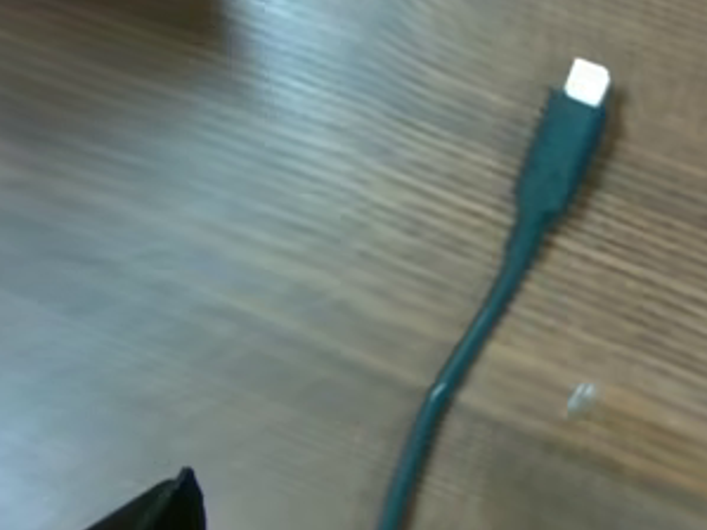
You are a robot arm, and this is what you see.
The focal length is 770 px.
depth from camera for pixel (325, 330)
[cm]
Around 17.2 centimetres.
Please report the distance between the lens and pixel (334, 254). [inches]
6.7 inches, roughly.
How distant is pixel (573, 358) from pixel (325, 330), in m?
About 0.054 metres apart.
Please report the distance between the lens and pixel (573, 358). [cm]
Around 15.8 centimetres.
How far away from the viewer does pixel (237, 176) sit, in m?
It's 0.175 metres away.
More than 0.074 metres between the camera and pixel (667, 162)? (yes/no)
Yes.
